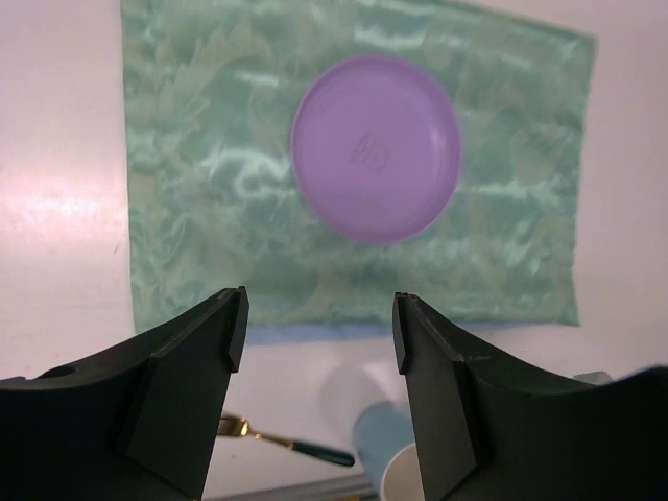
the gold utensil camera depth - 44 centimetres
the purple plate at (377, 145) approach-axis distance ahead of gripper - 30 centimetres
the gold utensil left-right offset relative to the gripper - Left 10 centimetres
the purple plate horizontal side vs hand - Right
